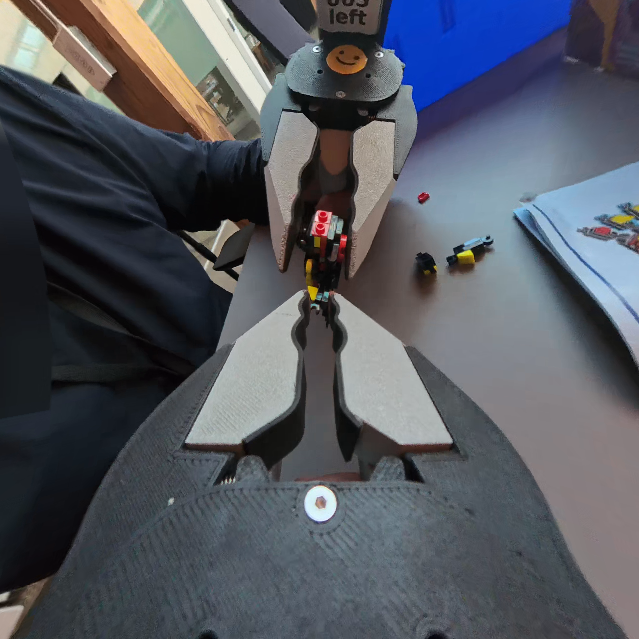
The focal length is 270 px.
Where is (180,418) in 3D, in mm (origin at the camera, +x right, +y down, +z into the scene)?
(-36, 26, 70)

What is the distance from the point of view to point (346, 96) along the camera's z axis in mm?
164

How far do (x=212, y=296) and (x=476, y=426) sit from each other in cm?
36.4

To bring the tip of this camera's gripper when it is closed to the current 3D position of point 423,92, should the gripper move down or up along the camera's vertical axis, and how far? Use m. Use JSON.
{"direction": "up", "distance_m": 0.230}

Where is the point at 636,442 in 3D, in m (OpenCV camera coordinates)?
(0.115, 0.044, 0.097)

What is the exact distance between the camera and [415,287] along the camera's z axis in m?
0.19

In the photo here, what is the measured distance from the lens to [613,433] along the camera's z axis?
0.332ft

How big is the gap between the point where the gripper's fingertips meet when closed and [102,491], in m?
0.12

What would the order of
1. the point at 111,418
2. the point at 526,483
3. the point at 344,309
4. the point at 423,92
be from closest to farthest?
the point at 526,483 < the point at 344,309 < the point at 111,418 < the point at 423,92

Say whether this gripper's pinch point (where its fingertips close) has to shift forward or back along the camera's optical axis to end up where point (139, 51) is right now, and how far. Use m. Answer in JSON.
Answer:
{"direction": "forward", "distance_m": 0.601}

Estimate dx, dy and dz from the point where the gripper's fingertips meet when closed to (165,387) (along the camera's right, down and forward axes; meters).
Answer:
(-0.172, 0.091, 0.149)

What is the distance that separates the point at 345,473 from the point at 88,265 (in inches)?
12.08

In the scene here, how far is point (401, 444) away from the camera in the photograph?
64 millimetres

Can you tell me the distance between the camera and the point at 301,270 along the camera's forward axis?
0.27 metres

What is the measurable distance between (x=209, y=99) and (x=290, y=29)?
411.7cm

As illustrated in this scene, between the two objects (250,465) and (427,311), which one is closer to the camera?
(250,465)

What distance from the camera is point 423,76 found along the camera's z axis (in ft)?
0.90

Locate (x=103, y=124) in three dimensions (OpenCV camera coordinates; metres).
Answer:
(-0.242, -0.218, 0.300)

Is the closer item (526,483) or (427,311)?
(526,483)

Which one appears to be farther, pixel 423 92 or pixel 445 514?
pixel 423 92

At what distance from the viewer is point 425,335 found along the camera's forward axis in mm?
163

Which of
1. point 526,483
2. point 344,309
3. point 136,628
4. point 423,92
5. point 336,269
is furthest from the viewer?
point 423,92

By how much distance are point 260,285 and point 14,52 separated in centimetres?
457.4

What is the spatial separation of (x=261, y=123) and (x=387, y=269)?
0.420ft

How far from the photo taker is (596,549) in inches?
3.54

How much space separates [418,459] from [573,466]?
0.09 meters

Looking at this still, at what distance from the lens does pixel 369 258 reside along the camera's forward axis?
0.23 metres
